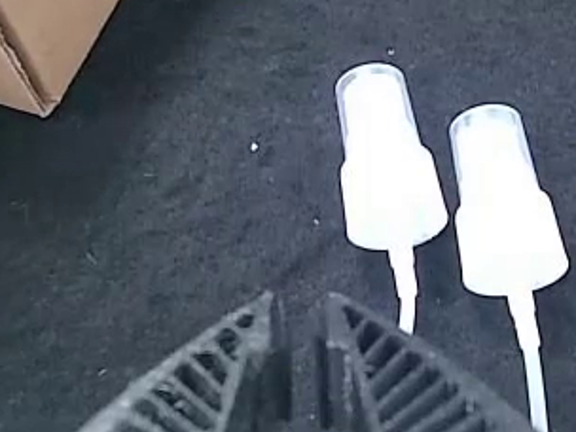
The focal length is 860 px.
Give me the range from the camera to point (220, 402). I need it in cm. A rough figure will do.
11 cm

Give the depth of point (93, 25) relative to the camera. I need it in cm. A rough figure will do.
24 cm

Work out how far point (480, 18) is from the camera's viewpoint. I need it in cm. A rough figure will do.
23 cm

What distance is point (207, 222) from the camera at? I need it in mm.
211 mm

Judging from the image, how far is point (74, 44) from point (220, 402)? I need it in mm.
147 mm

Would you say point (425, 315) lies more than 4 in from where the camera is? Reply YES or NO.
YES

